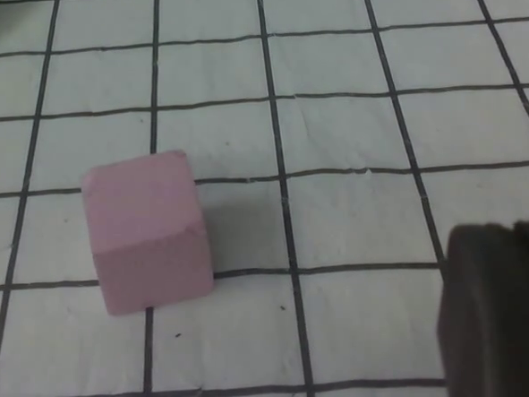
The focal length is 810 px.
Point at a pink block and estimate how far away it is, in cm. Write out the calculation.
Location: (141, 202)
Edges: (130, 160), (164, 304)
Apparent size = √((164 - 130)² + (304 - 160)²) = 148 px
True size ≈ 4.7 cm
Distance from the camera = focal length · true size / apparent size = 810 · 4.7 / 148 = 25.7 cm
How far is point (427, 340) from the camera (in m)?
0.248
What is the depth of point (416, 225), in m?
0.279
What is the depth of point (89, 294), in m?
0.270
